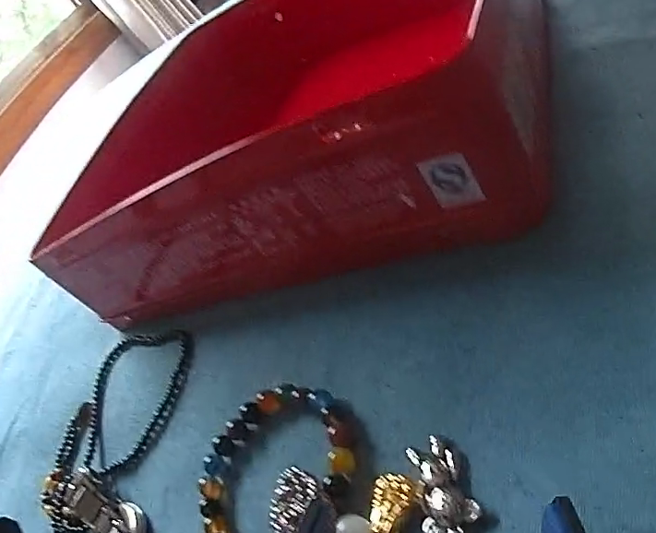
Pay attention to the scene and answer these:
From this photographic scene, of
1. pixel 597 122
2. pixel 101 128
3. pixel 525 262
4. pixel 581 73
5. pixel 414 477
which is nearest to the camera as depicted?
pixel 414 477

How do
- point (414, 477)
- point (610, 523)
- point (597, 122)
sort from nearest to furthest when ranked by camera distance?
point (610, 523), point (414, 477), point (597, 122)

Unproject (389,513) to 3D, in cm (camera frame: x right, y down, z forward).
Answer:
(1.6, 6.7, 14.4)

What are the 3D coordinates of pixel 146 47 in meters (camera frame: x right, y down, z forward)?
(-0.728, -0.864, 2.026)

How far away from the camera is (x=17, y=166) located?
1598mm

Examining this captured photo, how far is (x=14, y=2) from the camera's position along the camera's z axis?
1.738 metres

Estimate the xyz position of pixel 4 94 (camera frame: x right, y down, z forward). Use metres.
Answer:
(-1.111, -0.619, 1.642)

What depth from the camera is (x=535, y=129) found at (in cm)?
18.4

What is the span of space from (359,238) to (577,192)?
0.078 metres

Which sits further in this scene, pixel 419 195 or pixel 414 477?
pixel 419 195

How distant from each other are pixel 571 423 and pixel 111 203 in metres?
0.288

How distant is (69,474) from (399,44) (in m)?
0.308

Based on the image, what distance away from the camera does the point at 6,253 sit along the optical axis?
0.639 metres

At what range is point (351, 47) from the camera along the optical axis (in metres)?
0.373

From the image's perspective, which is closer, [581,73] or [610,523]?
[610,523]

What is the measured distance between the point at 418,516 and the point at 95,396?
0.199 meters

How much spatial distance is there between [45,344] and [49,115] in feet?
5.424

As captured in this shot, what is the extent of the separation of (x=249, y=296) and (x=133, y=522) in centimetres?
10.8

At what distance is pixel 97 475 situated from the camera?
9.34 inches

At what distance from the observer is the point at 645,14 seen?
227mm

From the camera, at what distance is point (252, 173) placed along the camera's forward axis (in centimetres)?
18.8

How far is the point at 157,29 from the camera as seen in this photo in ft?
6.501

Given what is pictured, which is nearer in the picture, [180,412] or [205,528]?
[205,528]
